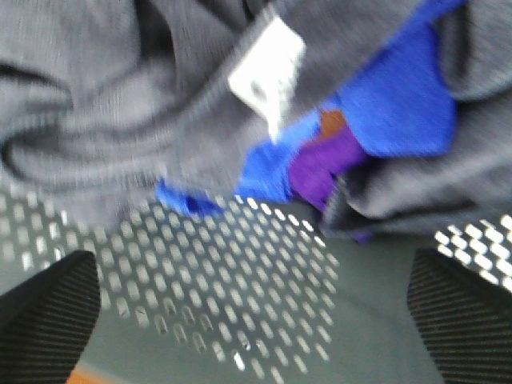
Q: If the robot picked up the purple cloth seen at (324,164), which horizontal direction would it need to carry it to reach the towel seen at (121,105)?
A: Left
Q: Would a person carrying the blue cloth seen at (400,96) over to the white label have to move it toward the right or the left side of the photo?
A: Left
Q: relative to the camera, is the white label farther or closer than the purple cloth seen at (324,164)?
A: Closer
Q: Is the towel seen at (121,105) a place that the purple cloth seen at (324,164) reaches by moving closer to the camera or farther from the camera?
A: Closer
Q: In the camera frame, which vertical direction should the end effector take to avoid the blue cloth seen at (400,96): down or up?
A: Down
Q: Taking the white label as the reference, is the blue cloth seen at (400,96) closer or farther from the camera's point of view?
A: Farther
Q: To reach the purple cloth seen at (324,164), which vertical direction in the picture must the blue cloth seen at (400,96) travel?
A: Down
